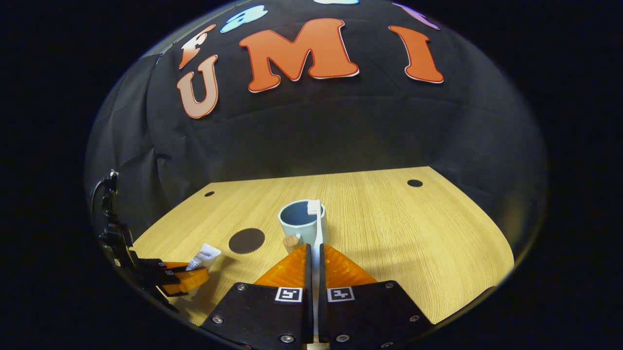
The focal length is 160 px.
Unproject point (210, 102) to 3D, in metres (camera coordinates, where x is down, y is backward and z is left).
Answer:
(-0.326, -0.420, 0.384)

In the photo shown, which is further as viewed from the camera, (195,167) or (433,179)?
(195,167)

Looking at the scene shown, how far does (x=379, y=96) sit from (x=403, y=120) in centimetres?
11.7

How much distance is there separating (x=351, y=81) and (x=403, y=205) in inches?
15.87

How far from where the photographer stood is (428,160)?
46.1cm

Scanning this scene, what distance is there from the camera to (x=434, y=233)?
223 millimetres

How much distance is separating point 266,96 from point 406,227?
1.789 ft

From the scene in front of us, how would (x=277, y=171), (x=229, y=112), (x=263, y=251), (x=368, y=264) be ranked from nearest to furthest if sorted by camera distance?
1. (x=368, y=264)
2. (x=263, y=251)
3. (x=229, y=112)
4. (x=277, y=171)

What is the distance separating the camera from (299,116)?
1.443 feet

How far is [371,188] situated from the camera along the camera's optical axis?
434mm

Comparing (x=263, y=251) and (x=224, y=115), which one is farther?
(x=224, y=115)

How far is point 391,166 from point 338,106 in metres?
0.301

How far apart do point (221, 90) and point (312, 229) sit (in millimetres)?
570

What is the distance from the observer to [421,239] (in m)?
0.223

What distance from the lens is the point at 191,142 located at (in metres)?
0.537

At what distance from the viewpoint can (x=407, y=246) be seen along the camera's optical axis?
220 millimetres

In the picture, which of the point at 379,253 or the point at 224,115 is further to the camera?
the point at 224,115

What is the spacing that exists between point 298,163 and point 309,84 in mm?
310

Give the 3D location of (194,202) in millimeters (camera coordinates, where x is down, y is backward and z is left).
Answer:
(114, -511, 499)

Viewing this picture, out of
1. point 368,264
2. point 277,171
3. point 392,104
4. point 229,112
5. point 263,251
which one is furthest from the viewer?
point 277,171

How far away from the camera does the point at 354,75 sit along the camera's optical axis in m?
0.330

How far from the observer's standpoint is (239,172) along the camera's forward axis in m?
0.615

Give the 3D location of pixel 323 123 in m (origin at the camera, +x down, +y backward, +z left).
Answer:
(-0.194, -0.445, -0.034)
